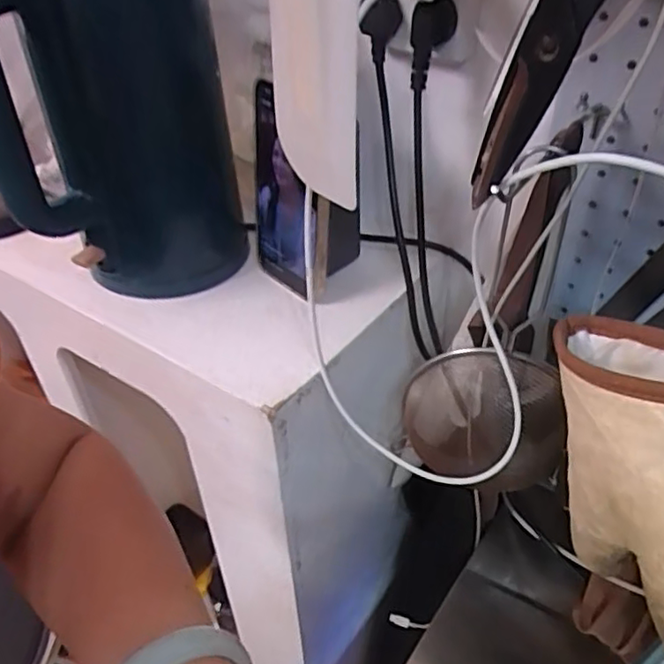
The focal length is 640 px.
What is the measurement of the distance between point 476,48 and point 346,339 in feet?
0.757

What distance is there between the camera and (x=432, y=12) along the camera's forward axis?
0.442 m

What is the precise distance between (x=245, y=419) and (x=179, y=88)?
0.250 metres

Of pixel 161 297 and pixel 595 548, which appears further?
pixel 161 297

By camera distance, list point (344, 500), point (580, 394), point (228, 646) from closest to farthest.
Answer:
point (228, 646), point (580, 394), point (344, 500)

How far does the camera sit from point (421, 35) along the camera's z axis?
1.507 feet

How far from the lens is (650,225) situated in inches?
17.82

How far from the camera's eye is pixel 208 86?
508 mm

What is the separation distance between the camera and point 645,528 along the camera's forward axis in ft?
1.068

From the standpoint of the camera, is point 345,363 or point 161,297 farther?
point 161,297

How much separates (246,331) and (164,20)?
22.5cm

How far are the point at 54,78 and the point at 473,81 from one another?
297 millimetres

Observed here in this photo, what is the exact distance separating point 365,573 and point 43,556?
512mm

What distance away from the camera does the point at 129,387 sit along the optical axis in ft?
1.856

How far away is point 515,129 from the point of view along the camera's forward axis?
31.6cm

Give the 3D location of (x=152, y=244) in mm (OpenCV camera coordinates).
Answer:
(-141, -68, 518)

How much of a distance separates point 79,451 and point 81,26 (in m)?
0.277

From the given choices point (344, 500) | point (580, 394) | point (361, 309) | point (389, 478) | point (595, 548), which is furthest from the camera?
point (389, 478)

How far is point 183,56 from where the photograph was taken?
18.98 inches

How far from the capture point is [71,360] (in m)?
0.598

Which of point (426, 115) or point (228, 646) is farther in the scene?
point (426, 115)

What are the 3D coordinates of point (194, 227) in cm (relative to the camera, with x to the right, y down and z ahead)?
(-11.3, -8.6, 53.7)

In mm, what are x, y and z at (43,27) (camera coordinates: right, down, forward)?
(-183, -193, 427)
